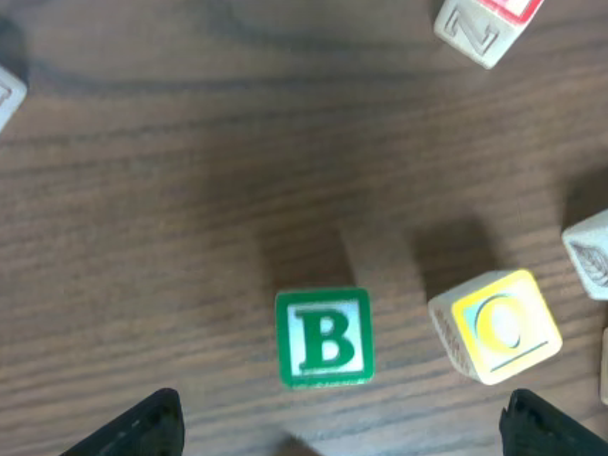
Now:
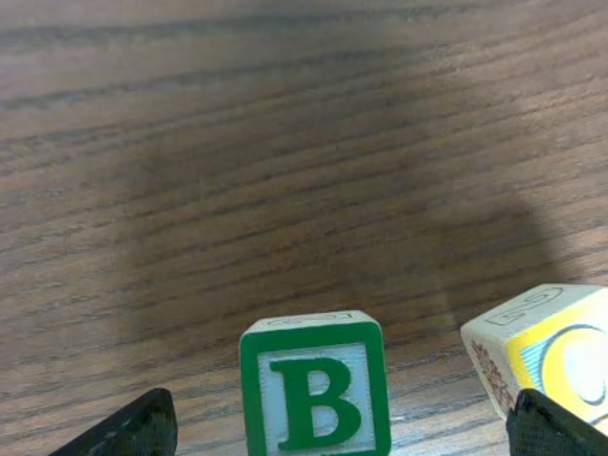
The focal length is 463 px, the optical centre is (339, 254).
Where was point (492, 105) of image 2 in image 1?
[454, 144]
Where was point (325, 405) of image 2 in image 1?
[331, 340]
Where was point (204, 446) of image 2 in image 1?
[240, 385]
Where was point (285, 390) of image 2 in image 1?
[305, 329]
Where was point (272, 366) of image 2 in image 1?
[297, 312]
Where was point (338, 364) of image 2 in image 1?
[340, 314]
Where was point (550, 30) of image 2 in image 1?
[497, 91]
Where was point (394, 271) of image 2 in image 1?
[381, 260]
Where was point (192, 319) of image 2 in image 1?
[235, 291]
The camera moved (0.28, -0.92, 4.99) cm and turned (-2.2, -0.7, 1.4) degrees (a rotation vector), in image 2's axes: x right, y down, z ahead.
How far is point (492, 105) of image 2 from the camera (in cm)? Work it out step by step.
Match in image 1: (454, 144)
Lens distortion: small
With the camera's turn undone = (454, 144) rotated by (2.2, 0.7, -1.4) degrees = (458, 122)
Disparity in x = 458 − 492 = -34 px
Pixels from centre = 458 − 339 = 119 px
Depth = (focal length × move right − pixels from centre × move ahead) / disparity = (463 × 0.28 − 119 × 4.99) / (-34) = (129.64 − 593.81) / (-34) = -464.17 / (-34) = 13.7 cm
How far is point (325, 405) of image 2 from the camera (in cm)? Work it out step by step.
Match in image 1: (331, 340)
Lens distortion: small
With the camera's turn undone = (331, 340) rotated by (2.2, 0.7, -1.4) degrees = (339, 322)
Disparity in y = 322 − 405 = -83 px
Pixels from centre = 322 − 254 = 68 px
Depth = (focal length × move down − pixels from centre × move ahead) / disparity = (463 × (-0.92) − 68 × 4.99) / (-83) = (-425.96 − 339.32) / (-83) = -765.28 / (-83) = 9.2 cm
